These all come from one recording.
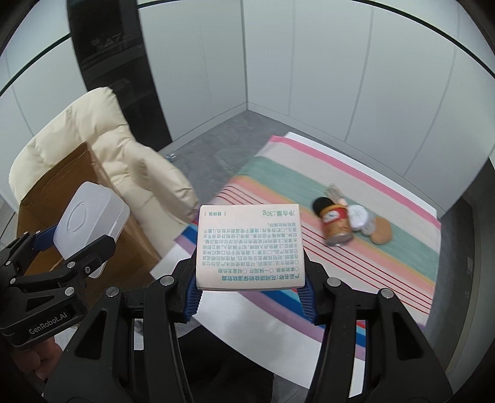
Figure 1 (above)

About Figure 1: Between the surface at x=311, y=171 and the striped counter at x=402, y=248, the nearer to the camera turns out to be the striped counter at x=402, y=248.
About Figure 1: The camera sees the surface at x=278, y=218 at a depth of 3.5 in.
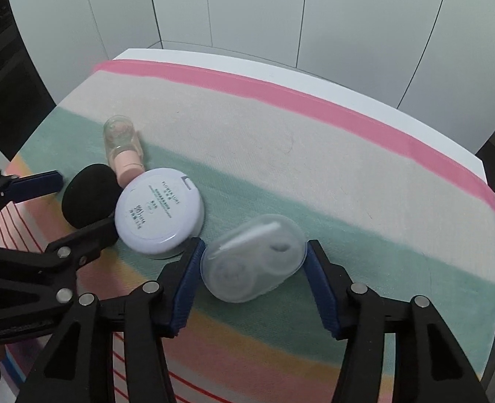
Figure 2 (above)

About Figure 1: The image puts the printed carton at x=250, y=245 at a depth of 3.3 in.
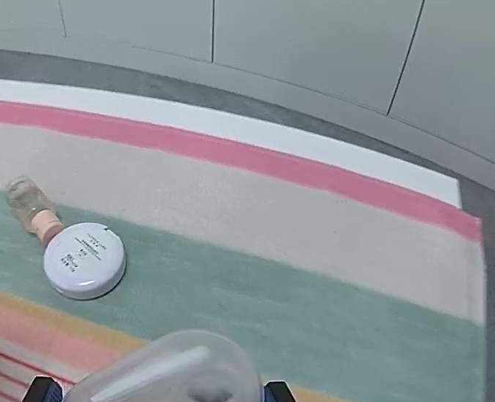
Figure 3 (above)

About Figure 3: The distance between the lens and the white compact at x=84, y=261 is 11.1 in.
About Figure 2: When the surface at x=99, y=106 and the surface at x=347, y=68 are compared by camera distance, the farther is the surface at x=347, y=68.
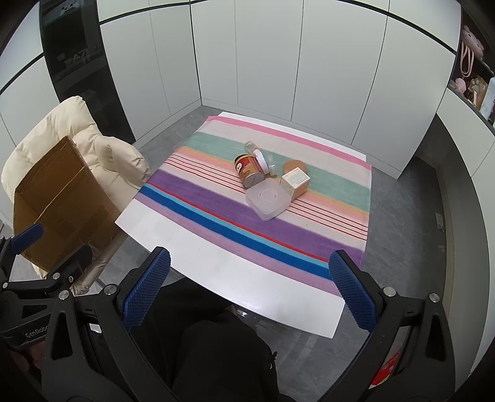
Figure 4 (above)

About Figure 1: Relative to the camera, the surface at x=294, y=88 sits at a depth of 45.1 in.
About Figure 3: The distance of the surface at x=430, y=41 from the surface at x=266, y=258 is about 32.6 in.
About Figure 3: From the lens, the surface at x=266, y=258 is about 12.7 in away.
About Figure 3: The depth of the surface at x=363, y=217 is 14.2 in.
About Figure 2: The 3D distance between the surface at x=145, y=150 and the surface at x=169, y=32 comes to 51.6 in.
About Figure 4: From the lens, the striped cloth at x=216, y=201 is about 17.0 in away.
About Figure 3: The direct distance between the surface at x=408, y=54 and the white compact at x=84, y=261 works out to 36.2 in.
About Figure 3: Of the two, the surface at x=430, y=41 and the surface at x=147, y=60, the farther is the surface at x=147, y=60.
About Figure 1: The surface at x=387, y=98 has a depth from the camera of 28.7 in.
